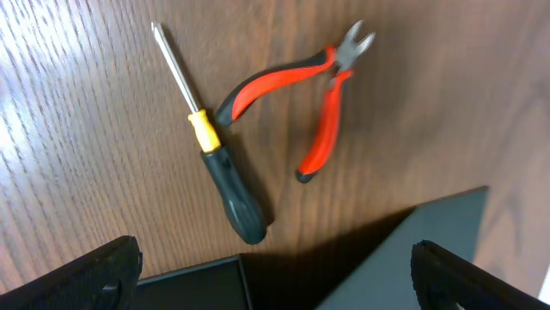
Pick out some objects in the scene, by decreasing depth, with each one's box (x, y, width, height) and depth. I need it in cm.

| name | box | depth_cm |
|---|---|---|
| black yellow screwdriver | [151, 22, 115, 223] | 18.1 |
| red black pliers | [215, 21, 160, 162] | 16.2 |

